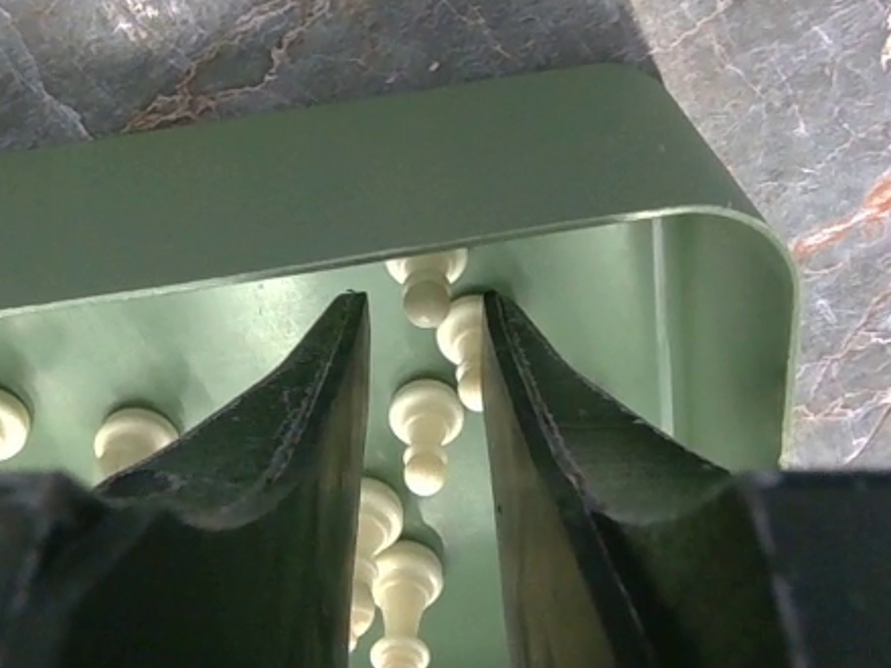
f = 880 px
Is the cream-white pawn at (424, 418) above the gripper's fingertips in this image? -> No.
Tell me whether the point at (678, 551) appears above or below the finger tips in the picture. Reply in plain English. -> The point at (678, 551) appears below the finger tips in the picture.
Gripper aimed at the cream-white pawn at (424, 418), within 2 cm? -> No
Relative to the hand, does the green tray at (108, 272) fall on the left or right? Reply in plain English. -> With the gripper as reference, the green tray at (108, 272) sits to the left.
